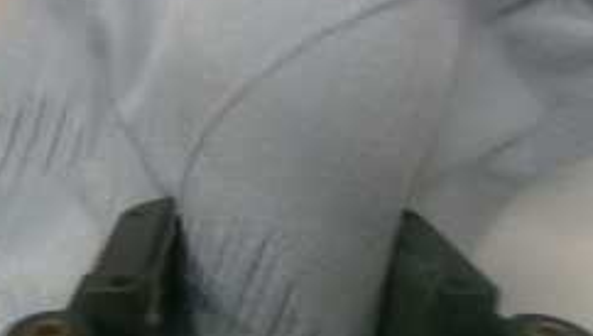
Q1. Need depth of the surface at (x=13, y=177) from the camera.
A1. Along the camera's viewing axis, the surface at (x=13, y=177) is 13.1 centimeters out.

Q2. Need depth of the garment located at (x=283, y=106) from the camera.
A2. Along the camera's viewing axis, the garment located at (x=283, y=106) is 8.5 centimeters out.

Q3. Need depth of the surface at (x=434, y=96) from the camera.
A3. Along the camera's viewing axis, the surface at (x=434, y=96) is 9.0 centimeters out.

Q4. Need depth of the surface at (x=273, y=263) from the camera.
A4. Along the camera's viewing axis, the surface at (x=273, y=263) is 8.5 centimeters out.

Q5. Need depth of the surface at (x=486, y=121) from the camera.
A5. Along the camera's viewing axis, the surface at (x=486, y=121) is 12.6 centimeters out.

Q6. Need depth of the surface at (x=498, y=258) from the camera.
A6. Along the camera's viewing axis, the surface at (x=498, y=258) is 16.3 centimeters out.

